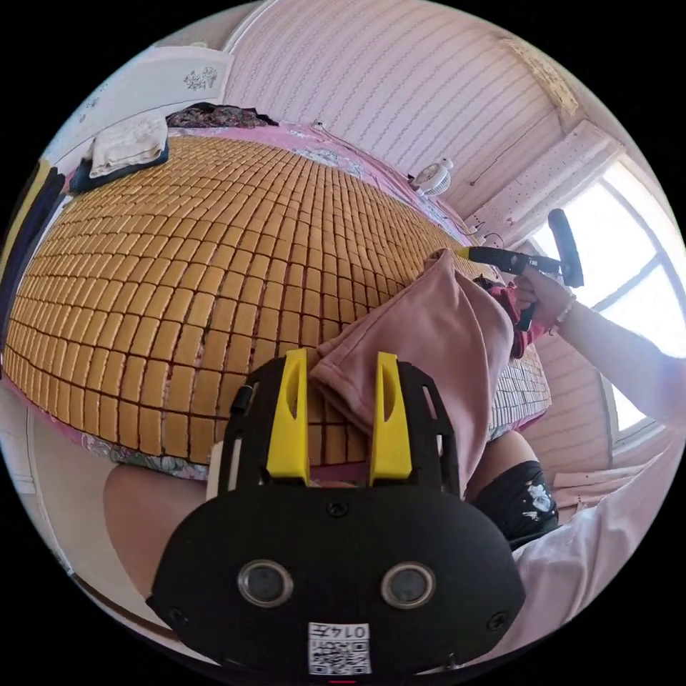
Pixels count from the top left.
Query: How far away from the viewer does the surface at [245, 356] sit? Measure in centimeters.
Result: 22.4 centimeters
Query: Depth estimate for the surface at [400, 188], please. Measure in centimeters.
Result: 105.3 centimeters
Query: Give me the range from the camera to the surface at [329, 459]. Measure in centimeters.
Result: 22.3 centimeters
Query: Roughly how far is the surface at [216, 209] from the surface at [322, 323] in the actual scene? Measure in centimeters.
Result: 32.6 centimeters
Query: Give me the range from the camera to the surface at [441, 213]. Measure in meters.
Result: 1.328 meters
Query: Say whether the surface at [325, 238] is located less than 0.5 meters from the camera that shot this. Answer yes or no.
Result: yes
